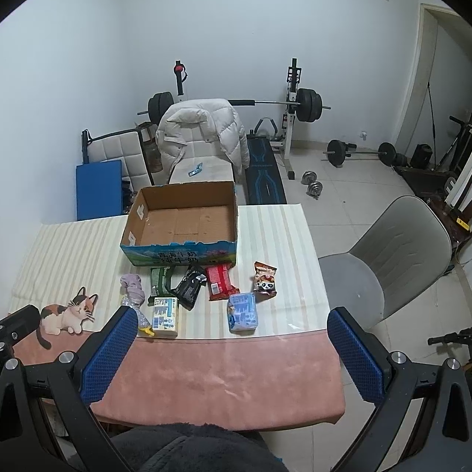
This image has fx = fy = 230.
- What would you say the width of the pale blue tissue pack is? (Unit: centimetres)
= 7.8
